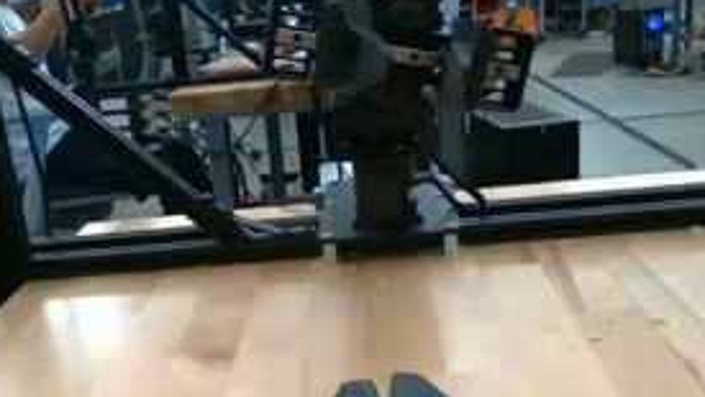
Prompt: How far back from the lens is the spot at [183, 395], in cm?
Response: About 52.1 cm.

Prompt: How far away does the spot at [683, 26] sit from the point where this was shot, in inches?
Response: 207.3 in from the camera.

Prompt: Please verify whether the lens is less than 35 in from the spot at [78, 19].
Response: Nope

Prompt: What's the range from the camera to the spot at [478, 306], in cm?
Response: Approximately 62.1 cm.

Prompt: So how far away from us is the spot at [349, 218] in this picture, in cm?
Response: Its depth is about 78.2 cm.

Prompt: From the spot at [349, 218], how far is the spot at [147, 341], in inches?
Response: Best guess: 9.6 in.

